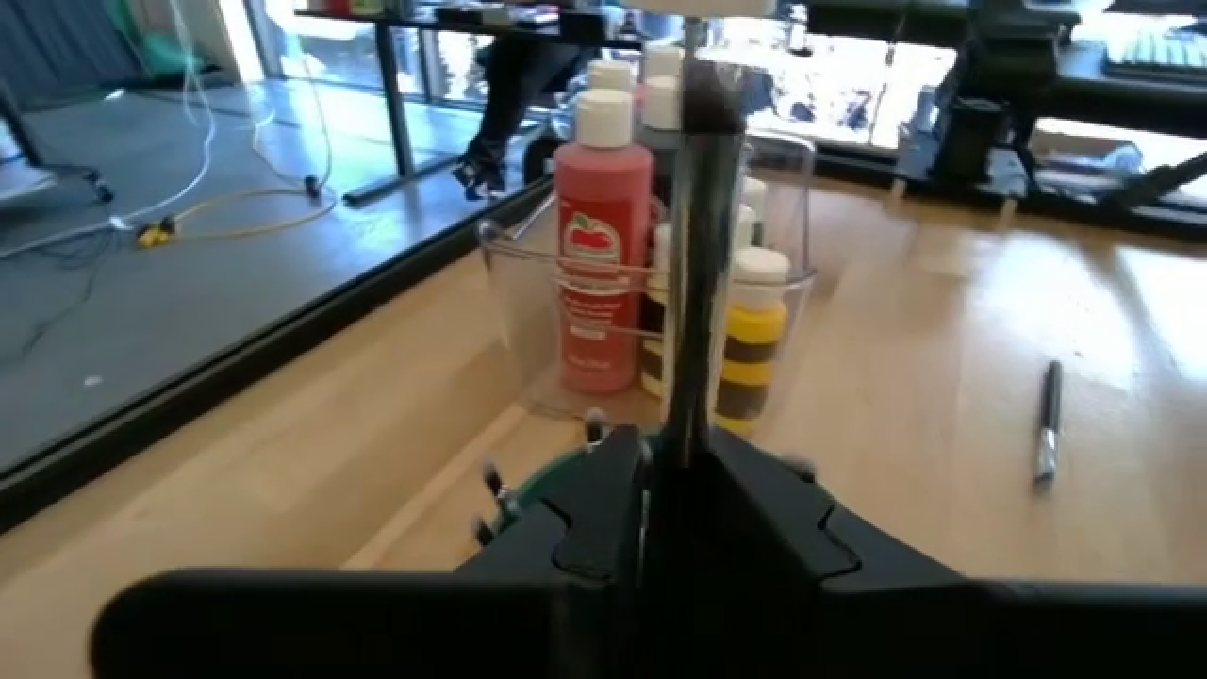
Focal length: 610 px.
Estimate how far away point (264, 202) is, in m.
2.679
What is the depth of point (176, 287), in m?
2.081
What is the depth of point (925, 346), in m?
0.417
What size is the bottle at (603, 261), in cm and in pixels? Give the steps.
True span ≈ 16.4 cm
Edge pixels: (603, 91), (603, 391)
Span in the image = 391 − 91 = 300 px
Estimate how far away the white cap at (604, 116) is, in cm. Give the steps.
True span ≈ 2.7 cm
Edge pixels: (604, 89), (604, 148)
Span in the image = 148 − 89 = 59 px
Distance = focal length × true span / span in the image = 610 × 2.7 / 59 = 27.9 cm
